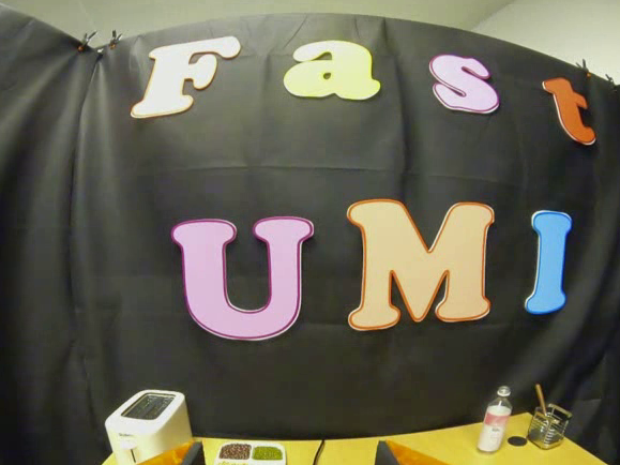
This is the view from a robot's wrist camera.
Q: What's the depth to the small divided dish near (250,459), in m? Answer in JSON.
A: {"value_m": 0.562}
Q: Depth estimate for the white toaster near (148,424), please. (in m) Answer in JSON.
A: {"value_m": 0.472}
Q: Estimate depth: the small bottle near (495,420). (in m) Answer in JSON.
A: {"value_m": 0.555}
